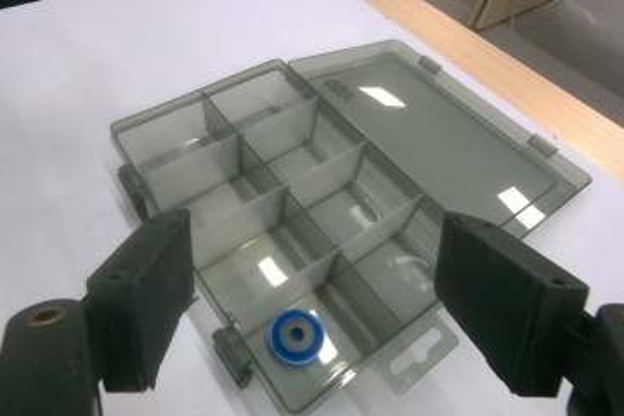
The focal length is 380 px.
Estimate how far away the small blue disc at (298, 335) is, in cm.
19.7
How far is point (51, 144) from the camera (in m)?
0.275
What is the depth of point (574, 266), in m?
0.241
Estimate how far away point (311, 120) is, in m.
0.266
